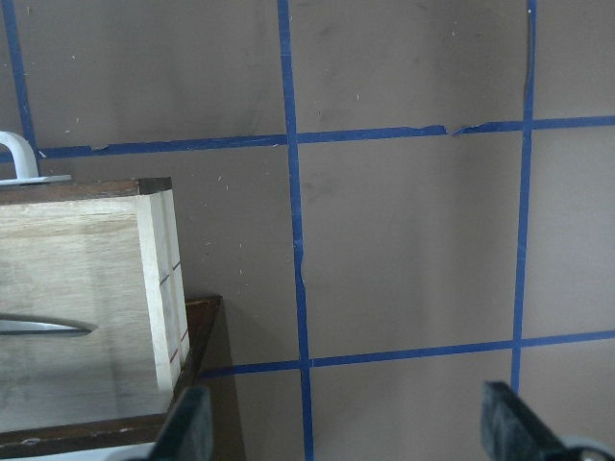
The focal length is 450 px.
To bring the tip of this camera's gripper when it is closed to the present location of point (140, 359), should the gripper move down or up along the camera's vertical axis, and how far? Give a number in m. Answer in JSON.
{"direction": "down", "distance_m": 0.038}

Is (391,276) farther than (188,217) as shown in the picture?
Yes

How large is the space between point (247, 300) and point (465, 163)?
0.263m

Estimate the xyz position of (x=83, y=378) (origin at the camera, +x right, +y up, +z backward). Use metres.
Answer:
(-0.169, -0.110, -0.333)

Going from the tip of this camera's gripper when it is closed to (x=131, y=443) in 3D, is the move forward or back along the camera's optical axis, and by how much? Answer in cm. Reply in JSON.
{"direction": "forward", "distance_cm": 9.5}

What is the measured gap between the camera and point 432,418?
0.513m

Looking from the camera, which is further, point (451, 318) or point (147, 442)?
point (451, 318)

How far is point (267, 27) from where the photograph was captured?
0.410 metres

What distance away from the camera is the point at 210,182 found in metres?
0.436

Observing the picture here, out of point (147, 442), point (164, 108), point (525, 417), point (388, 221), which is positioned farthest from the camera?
point (388, 221)

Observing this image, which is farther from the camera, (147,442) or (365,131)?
(365,131)

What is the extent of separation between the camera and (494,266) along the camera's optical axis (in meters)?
0.479

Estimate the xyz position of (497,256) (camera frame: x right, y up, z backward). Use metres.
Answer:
(0.201, -0.027, -0.477)

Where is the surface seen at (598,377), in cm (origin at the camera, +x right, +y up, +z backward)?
(33.9, -17.1, -52.0)

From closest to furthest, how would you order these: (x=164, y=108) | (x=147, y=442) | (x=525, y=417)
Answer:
(x=525, y=417)
(x=147, y=442)
(x=164, y=108)

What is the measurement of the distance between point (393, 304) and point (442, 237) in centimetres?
8.8

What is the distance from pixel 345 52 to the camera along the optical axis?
42.0cm

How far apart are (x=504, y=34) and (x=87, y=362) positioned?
18.35 inches

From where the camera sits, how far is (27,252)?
0.318m

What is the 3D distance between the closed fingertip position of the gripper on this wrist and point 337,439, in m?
0.391

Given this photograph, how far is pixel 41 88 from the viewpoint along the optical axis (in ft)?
1.330

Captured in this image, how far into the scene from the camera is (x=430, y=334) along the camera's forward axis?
19.28 inches

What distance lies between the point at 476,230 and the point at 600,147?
15.3cm

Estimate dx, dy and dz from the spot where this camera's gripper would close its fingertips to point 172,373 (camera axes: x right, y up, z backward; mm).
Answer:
(-101, -34, -129)

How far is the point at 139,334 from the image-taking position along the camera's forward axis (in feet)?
1.086

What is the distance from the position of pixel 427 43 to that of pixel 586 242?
274mm

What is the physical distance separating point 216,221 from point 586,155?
387mm
